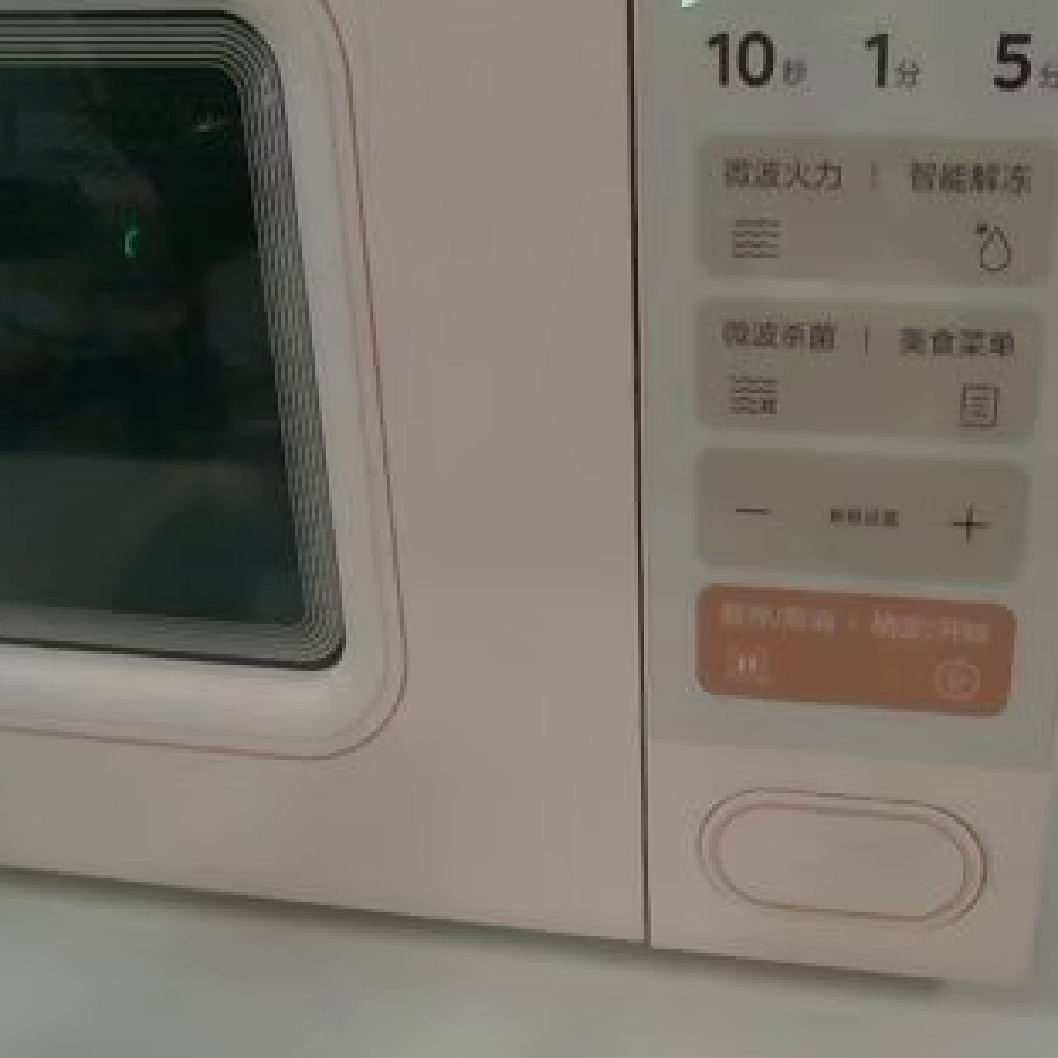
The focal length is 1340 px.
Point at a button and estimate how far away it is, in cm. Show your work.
Pixel: (781, 849)
Endpoints: (699, 841), (986, 872)
Size in pixels = sqrt((986 - 699)^2 + (872 - 841)^2) = 289 px
Real size ≈ 5.8 cm
Depth = focal length * real size / size in pixels = 1340 * 5.8 / 289 = 26.9 cm
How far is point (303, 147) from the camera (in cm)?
23.1
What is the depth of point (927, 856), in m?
0.265
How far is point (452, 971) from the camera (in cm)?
29.9
